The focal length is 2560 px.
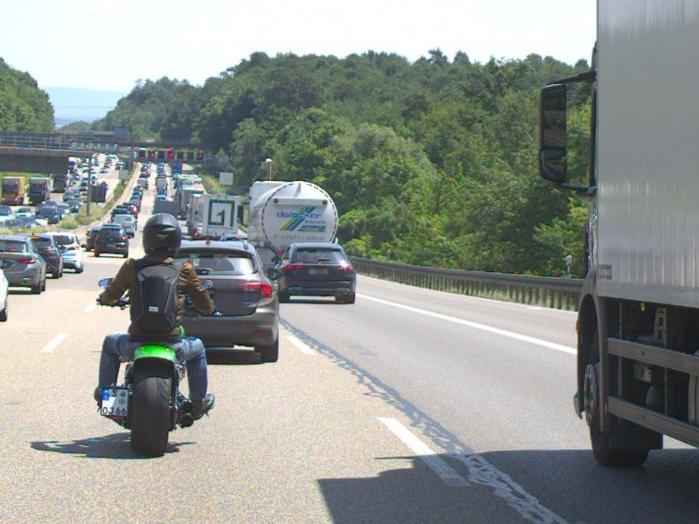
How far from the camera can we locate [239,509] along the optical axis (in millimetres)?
14433

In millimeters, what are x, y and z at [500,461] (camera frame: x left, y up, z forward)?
(-1047, -1378, 17834)

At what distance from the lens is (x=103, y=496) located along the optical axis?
14.9 metres

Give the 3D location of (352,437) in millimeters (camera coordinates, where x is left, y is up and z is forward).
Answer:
(-25, -1353, 19881)

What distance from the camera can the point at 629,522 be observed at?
14.1 metres

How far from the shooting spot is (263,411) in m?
22.5

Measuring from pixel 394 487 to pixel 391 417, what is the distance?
245 inches

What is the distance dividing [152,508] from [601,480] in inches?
138

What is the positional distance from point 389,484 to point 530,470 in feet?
4.86

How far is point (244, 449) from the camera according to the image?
60.8ft

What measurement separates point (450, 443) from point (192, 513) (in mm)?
5649

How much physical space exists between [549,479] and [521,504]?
1782mm

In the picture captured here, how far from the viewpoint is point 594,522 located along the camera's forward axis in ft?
46.1

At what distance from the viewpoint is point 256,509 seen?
47.3ft

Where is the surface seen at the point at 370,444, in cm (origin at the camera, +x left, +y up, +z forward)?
(-15, -136, 1917)

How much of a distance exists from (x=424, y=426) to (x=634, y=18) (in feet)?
20.1

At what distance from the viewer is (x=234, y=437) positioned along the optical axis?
19.7 metres

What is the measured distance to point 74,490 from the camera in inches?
597
